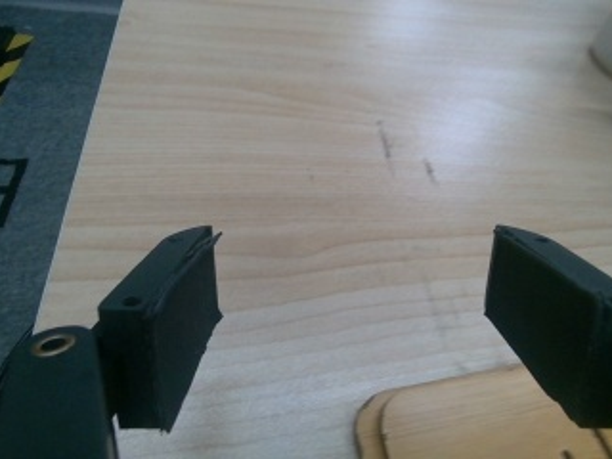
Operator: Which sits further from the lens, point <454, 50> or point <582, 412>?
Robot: point <454, 50>
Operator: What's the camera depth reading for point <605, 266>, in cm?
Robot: approximately 19.3 cm
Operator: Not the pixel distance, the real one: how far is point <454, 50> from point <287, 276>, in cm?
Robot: approximately 22.6 cm
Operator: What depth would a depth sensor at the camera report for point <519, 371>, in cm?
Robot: approximately 14.6 cm
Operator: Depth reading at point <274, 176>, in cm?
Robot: approximately 19.9 cm
